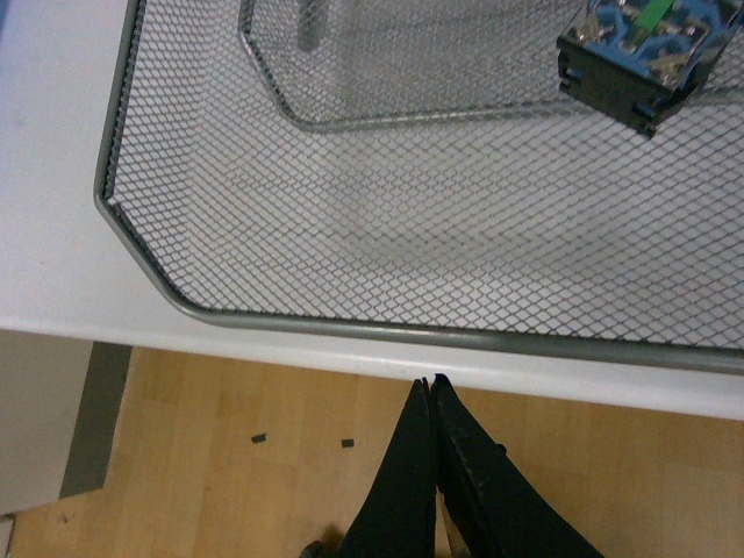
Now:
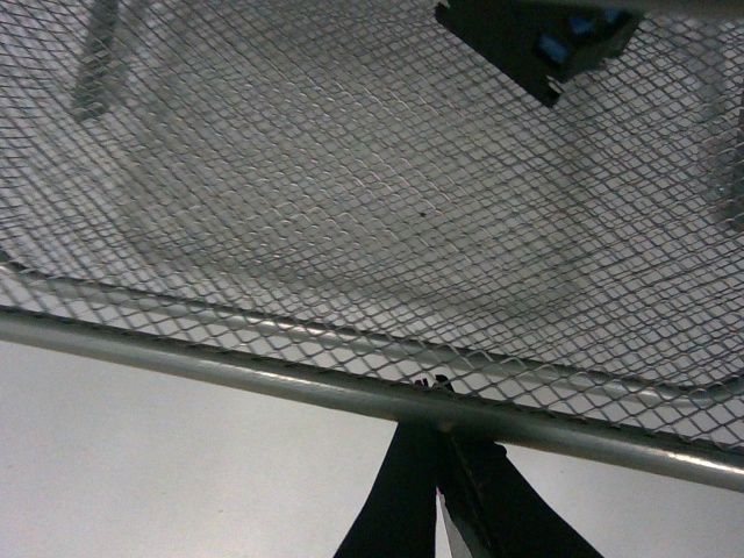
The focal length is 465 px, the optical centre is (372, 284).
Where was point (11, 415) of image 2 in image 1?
[280, 247]
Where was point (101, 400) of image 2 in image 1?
[340, 226]
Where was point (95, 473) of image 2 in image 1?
[343, 275]
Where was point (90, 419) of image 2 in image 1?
[334, 240]
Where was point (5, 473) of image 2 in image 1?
[283, 284]
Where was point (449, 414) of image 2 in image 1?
on the gripper
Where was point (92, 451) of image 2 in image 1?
[338, 261]
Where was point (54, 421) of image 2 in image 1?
[309, 246]
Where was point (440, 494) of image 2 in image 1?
on the gripper
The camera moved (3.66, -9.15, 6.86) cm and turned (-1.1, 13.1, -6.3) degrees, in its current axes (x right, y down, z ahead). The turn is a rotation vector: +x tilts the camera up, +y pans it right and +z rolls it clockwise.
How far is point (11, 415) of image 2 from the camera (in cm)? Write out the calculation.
Match in image 1: (280, 247)
Lens distortion: small
Without the rotation = (280, 247) rotated by (1.1, -13.1, 6.3) degrees = (168, 218)
Parallax in y = 218 − 415 = -197 px
Pixels from centre = 218 − 284 = -66 px
Depth = (focal length × move down − pixels from centre × move ahead) ÷ parallax = (465 × (-9.15) − (-66) × 6.86) ÷ (-197) = (-4254.75 − (-452.76)) ÷ (-197) = -3801.99 ÷ (-197) = 19.3 cm
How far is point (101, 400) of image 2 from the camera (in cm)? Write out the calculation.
Match in image 1: (340, 226)
Lens distortion: small
Without the rotation = (340, 226) rotated by (1.1, -13.1, 6.3) degrees = (237, 205)
Parallax in y = 205 − 400 = -195 px
Pixels from centre = 205 − 284 = -79 px
Depth = (focal length × move down − pixels from centre × move ahead) ÷ parallax = (465 × (-9.15) − (-79) × 6.86) ÷ (-195) = (-4254.75 − (-541.94)) ÷ (-195) = -3712.81 ÷ (-195) = 19.0 cm
